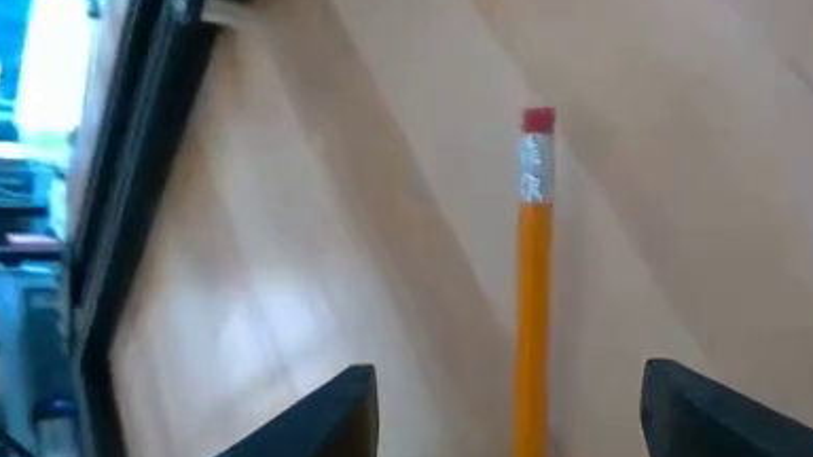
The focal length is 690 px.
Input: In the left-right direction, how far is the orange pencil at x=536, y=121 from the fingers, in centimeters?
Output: 1.1 right
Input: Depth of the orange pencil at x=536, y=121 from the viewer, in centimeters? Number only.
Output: 15.4
